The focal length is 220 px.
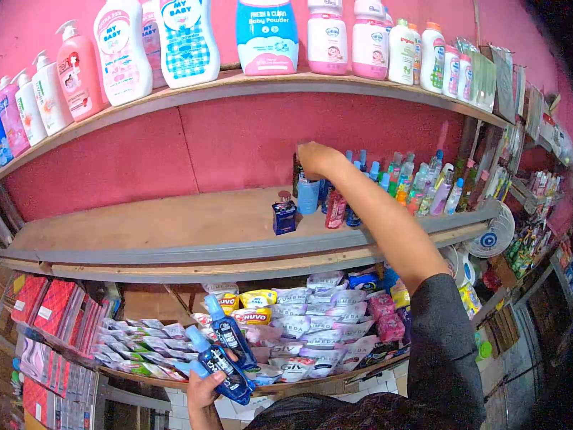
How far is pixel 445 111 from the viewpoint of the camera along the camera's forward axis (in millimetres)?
575

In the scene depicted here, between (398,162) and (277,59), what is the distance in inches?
19.61

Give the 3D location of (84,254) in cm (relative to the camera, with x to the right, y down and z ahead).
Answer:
(-44.4, 9.0, 32.6)

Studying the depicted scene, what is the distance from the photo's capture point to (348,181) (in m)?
0.339

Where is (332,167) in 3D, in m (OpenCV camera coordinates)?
(0.076, -0.077, 0.353)

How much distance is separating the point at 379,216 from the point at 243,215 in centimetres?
33.6

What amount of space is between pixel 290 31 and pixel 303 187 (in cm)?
35.8

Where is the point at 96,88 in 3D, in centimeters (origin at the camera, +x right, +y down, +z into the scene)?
(-32.6, -22.9, 22.7)

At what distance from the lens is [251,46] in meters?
0.247

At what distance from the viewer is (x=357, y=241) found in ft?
1.390

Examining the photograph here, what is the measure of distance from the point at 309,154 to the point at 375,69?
0.202m

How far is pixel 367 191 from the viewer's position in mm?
326

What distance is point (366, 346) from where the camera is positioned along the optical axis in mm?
546

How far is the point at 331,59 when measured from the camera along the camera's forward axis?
270mm

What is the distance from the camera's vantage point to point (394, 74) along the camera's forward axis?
1.025 ft

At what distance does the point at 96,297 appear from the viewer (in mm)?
693

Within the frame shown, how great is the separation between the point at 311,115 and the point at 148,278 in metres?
0.598
